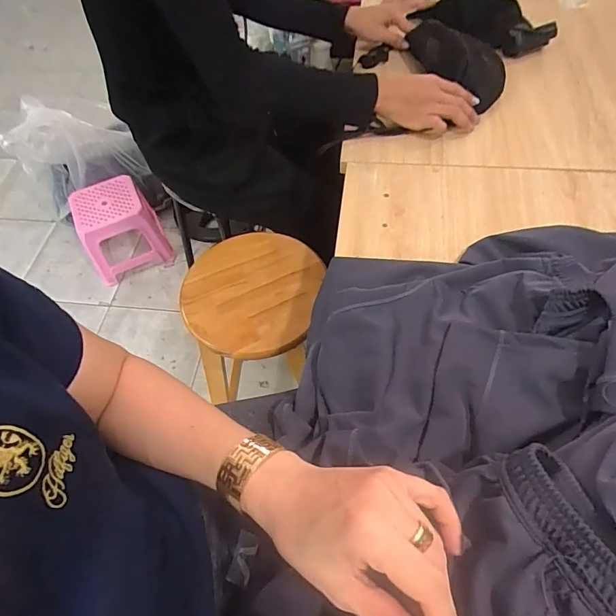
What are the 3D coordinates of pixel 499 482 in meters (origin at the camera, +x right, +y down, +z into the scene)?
(0.155, 0.141, 0.347)

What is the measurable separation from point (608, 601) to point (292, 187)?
2.701 ft

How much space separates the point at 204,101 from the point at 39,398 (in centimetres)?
71.4

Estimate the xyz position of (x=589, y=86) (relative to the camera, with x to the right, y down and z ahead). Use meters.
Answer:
(0.529, -0.417, 0.805)

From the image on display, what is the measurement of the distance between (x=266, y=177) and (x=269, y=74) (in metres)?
0.23

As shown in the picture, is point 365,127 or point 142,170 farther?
point 142,170

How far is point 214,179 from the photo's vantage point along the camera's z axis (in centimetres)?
92.4

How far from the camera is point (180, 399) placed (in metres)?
0.34

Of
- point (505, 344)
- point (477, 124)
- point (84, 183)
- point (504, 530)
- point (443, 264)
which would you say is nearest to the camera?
point (504, 530)

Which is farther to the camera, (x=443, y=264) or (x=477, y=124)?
(x=477, y=124)

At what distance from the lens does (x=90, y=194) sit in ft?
4.80

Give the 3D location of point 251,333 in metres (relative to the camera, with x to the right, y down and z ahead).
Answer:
(-0.099, 0.045, 0.750)

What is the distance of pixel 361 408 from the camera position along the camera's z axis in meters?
0.45

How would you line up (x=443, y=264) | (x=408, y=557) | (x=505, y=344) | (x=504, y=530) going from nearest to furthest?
(x=408, y=557) → (x=504, y=530) → (x=505, y=344) → (x=443, y=264)

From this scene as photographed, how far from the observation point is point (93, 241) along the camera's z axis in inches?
56.62

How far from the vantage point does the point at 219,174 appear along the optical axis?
91.8cm

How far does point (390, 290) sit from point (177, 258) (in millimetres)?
1250

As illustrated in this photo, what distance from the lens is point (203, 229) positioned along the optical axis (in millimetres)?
1648

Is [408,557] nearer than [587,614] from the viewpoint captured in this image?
Yes

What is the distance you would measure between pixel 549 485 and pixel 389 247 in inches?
15.31

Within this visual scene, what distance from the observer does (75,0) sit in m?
2.00

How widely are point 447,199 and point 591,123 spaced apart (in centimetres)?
31.8

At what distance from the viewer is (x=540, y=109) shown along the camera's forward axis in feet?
2.56
